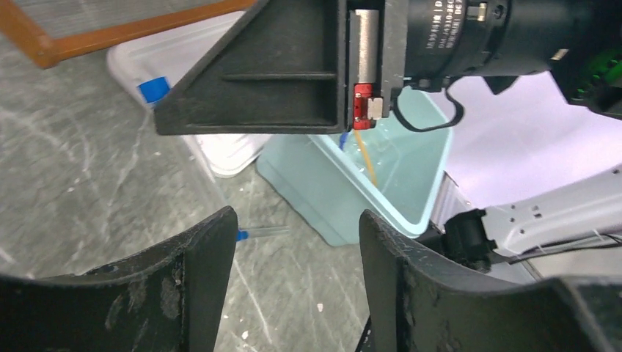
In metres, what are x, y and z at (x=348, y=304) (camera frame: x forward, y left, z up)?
(0.431, -0.053, -0.173)

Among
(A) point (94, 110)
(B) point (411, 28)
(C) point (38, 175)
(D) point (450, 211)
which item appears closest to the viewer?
(B) point (411, 28)

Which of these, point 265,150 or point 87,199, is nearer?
point 87,199

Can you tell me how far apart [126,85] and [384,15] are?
35.9cm

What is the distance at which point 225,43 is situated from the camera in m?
0.13

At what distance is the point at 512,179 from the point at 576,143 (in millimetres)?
135

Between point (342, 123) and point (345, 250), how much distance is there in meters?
0.36

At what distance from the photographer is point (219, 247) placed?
12.3 centimetres

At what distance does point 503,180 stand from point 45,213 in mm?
798

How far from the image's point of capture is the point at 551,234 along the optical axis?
38.4 centimetres

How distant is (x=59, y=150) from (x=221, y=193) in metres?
0.17

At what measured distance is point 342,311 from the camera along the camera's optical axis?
1.382ft

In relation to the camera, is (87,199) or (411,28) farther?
(87,199)

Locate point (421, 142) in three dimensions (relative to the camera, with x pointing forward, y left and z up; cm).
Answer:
(55.8, -19.6, 6.2)

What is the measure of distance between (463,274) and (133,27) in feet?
1.54

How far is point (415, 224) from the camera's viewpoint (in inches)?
14.18

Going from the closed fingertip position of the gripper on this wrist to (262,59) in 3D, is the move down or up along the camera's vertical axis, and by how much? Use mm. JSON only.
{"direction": "up", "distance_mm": 68}

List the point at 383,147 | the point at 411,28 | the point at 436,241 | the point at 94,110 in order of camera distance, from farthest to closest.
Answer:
the point at 383,147, the point at 436,241, the point at 94,110, the point at 411,28

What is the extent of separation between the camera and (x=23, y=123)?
302 mm

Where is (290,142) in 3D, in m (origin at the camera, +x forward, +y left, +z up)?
(0.363, 0.023, 0.040)

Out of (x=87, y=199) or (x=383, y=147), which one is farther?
(x=383, y=147)

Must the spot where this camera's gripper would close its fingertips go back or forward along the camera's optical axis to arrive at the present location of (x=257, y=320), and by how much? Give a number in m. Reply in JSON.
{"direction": "forward", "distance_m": 0.201}

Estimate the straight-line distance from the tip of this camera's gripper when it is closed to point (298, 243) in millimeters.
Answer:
287

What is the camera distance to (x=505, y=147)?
66.6 centimetres

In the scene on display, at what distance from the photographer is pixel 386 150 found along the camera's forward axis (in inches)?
23.53

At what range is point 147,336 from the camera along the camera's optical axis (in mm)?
70

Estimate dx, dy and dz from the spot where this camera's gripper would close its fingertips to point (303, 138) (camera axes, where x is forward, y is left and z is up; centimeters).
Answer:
(19.8, 0.1, 6.0)
